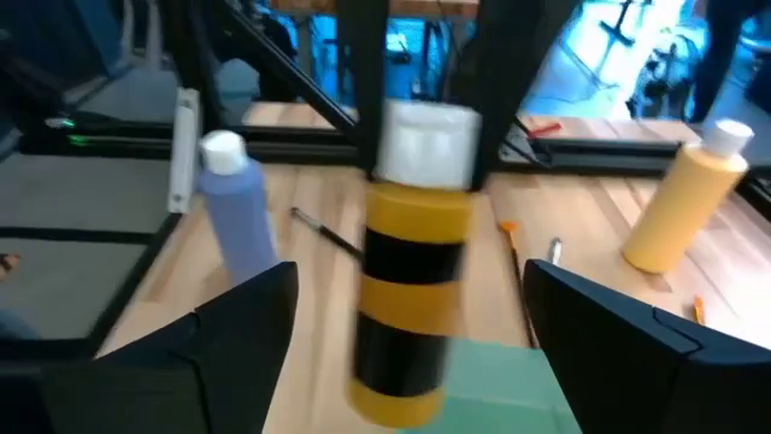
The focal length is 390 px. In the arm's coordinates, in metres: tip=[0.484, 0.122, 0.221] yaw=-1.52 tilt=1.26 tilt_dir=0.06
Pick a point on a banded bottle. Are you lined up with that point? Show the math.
Banded bottle: pixel (417, 301)
Where the gripper would land if lowered vertically: (421, 280)
Offset right in the picture ≈ -0.001 m
Offset up in the picture ≈ -0.003 m
Picture right, in the arm's axes = (cos(yaw), sin(yaw)) = (cos(-1.52), sin(-1.52)) = (0.051, -0.999)
Picture up, in the arm's axes = (-sin(yaw), cos(yaw)) = (0.999, 0.051)
Move = offset right * picture right + offset up * picture up = -0.001 * (0.051, -0.999) + (-0.003) * (0.999, 0.051) = (-0.003, 0.001) m
Target = tip + move = (0.484, 0.122) + (-0.003, 0.001) = (0.481, 0.123) m
Length of the move = sqrt((-0.003)^2 + 0.001^2) = 0.003 m
Lined up (within 0.02 m)? 0.003 < 0.02, so yes
